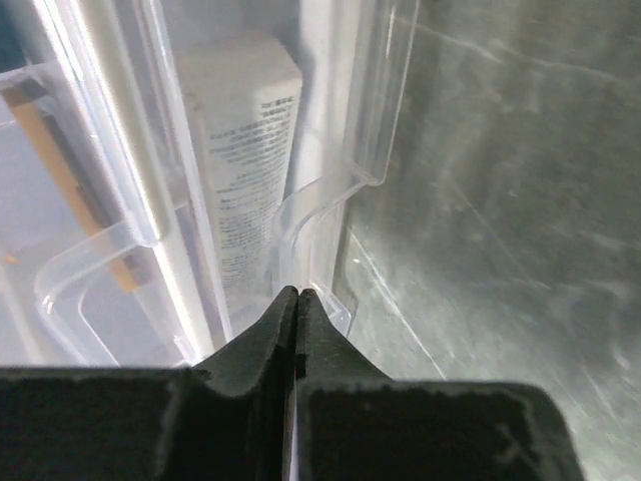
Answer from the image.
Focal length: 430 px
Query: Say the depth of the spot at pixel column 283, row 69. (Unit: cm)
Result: 13.1
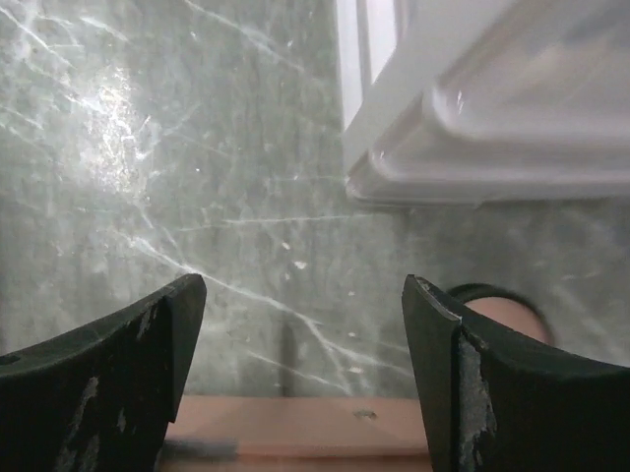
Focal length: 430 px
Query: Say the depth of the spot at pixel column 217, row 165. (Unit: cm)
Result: 23.3
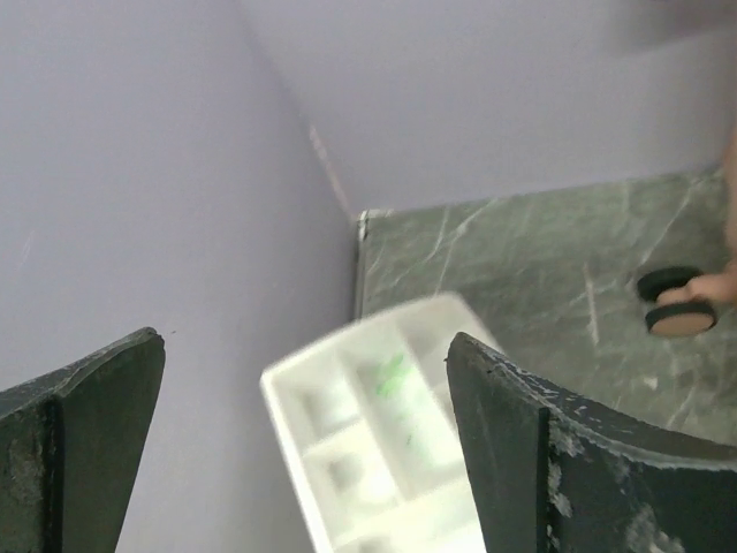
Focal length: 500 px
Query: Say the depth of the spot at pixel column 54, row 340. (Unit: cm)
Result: 24.7
